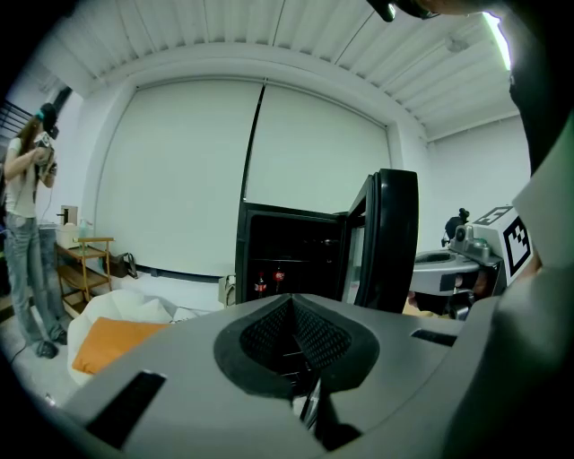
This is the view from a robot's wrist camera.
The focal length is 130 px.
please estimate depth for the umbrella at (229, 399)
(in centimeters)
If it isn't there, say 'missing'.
missing
distance camera the surface at (228, 181)
(in centimeters)
106.3 centimetres
Give the pixel coordinates of a shelf. If it isn't there, say 'missing'.
(267, 282)
Less than 200 centimetres between the lens and the surface at (272, 142)? Yes or no?
yes
